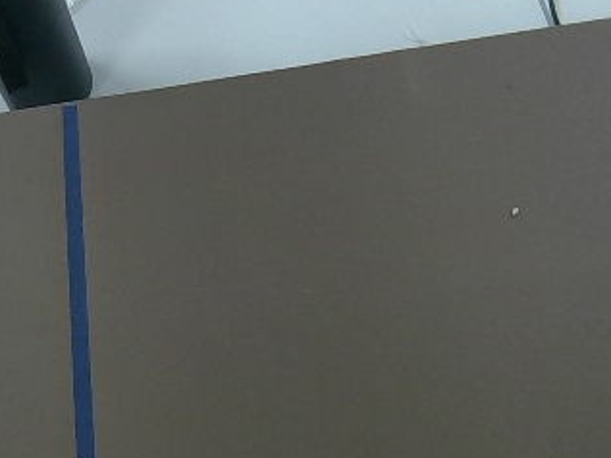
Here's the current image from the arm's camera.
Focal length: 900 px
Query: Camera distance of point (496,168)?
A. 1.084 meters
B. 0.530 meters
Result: B
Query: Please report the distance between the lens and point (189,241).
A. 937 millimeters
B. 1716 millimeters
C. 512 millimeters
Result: C
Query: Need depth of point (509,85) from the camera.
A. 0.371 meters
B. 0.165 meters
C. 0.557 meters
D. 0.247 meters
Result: C
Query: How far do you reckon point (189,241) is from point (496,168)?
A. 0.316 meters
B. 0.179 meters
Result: B
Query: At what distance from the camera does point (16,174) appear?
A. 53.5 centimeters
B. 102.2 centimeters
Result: A
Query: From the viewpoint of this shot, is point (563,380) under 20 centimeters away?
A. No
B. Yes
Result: A
